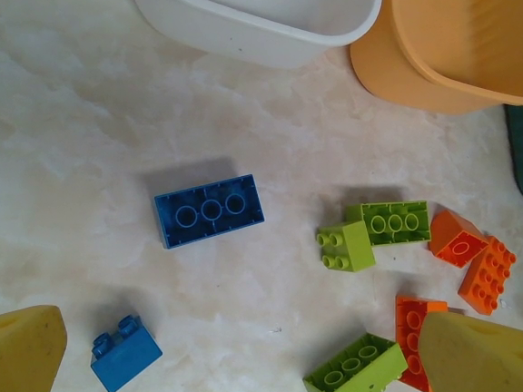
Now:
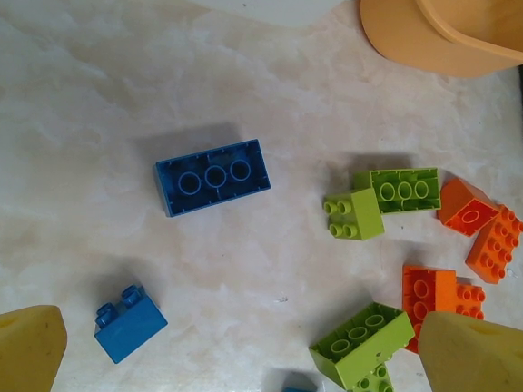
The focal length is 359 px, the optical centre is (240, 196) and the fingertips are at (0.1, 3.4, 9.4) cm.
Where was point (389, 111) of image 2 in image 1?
[380, 145]
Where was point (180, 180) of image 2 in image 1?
[177, 213]
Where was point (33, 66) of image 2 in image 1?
[41, 106]
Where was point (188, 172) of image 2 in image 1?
[185, 205]
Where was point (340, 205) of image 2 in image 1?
[332, 237]
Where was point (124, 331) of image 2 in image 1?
[120, 361]
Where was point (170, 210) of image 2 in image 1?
[167, 242]
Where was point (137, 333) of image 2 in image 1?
[132, 363]
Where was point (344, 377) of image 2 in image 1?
out of view
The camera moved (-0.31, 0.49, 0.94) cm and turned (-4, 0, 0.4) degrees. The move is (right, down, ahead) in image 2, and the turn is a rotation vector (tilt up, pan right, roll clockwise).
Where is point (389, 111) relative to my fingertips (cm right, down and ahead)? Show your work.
Match in image 1: (380, 145)
Lens distortion: small
Without the rotation = (380, 145) rotated by (4, 0, -0.4) degrees = (381, 118)
Parallax in x = 381 - 389 = -8 px, too small to triangulate
Depth: about 28.4 cm
Right of the camera: about 12.0 cm
Down from the camera: about -6.8 cm
From the fingertips = (right, down, depth) - fingertips = (12.0, -6.8, 28.4) - (0.1, 3.4, 9.4) = (11.9, -10.2, 19.0) cm
Would closing now pinch that exact spot? no
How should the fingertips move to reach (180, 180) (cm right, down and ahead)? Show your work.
Match in image 1: (177, 213)
Lens distortion: small
Without the rotation = (177, 213) rotated by (4, 0, -0.4) degrees = (177, 188)
Parallax in y = 188 - 180 = 8 px, too small to triangulate
Depth: about 20.3 cm
Right of the camera = (x - centre x) * depth / focal length = (180 - 240) * 20.3 / 359 = -3.4 cm
Down from the camera = (y - centre y) * depth / focal length = (180 - 196) * 20.3 / 359 = -0.9 cm
From the fingertips = (right, down, depth) - fingertips = (-3.4, -0.9, 20.3) - (0.1, 3.4, 9.4) = (-3.5, -4.3, 10.9) cm
Would closing now pinch that exact spot? no
